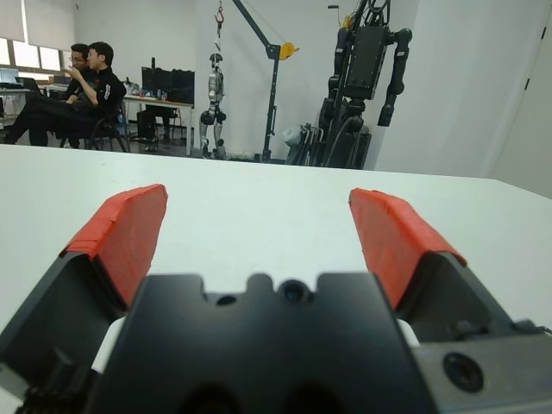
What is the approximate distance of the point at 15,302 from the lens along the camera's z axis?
0.166 metres

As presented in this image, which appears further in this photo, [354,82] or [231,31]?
[231,31]

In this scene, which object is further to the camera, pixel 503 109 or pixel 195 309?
pixel 503 109

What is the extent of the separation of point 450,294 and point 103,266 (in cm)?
9.8

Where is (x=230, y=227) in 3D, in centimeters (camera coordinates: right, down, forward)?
(-3.5, 1.2, 31.1)

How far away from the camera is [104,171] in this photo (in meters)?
0.465

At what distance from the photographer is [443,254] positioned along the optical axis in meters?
0.075

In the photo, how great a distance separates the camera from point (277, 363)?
43mm

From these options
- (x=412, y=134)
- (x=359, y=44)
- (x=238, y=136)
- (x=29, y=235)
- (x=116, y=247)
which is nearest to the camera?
(x=116, y=247)

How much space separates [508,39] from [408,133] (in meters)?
1.111

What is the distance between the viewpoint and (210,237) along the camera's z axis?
11.13 inches

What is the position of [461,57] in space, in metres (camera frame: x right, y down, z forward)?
(1.669, -1.325, 2.104)

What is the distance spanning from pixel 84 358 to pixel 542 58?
3.498 meters

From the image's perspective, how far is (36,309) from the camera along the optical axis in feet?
0.188

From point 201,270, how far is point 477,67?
3.008 metres

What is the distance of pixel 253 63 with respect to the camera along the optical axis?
2795mm

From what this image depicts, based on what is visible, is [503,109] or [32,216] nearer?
[32,216]

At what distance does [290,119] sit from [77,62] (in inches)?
83.66

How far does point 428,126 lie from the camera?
2278 mm

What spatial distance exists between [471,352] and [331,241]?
26.2 cm

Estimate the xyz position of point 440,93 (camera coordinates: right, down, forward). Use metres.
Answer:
(1.548, -1.059, 2.203)

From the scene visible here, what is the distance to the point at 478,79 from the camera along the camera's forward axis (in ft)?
7.164

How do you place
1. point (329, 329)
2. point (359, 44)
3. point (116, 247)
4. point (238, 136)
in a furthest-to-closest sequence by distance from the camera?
point (238, 136), point (359, 44), point (116, 247), point (329, 329)
